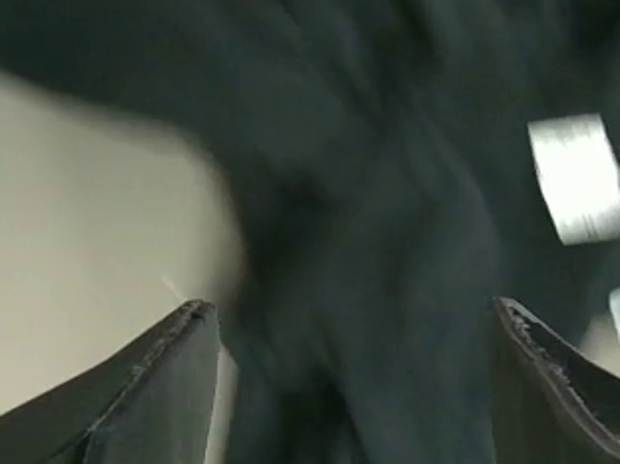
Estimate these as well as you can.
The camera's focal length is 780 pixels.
[request] For this photo, is the spot at x=66, y=451 or the spot at x=357, y=174 closer to the camera? Use a full sentence.
[reply] Out of the spot at x=66, y=451 and the spot at x=357, y=174, closest to the camera is the spot at x=66, y=451.
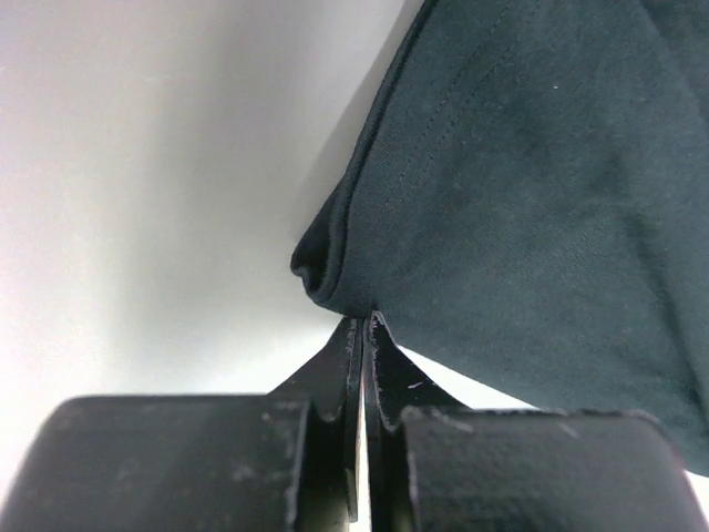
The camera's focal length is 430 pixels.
[request] For this photo, is the spot at x=164, y=375 or the spot at x=277, y=85 closer to the camera? Use a full sentence.
[reply] Out of the spot at x=164, y=375 and the spot at x=277, y=85, closest to the camera is the spot at x=277, y=85.
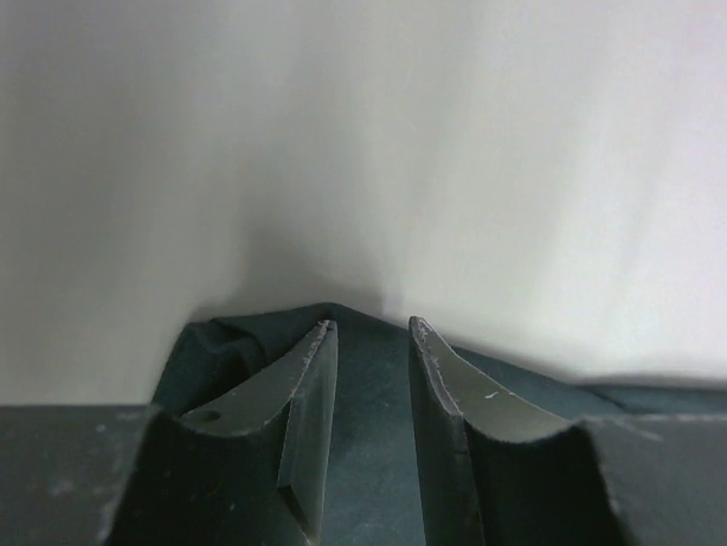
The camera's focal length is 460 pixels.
[request] For this photo, is the spot at x=295, y=139 or the spot at x=278, y=448 closer to the camera? Use a full sentence.
[reply] Out of the spot at x=295, y=139 and the spot at x=278, y=448, closest to the camera is the spot at x=278, y=448.
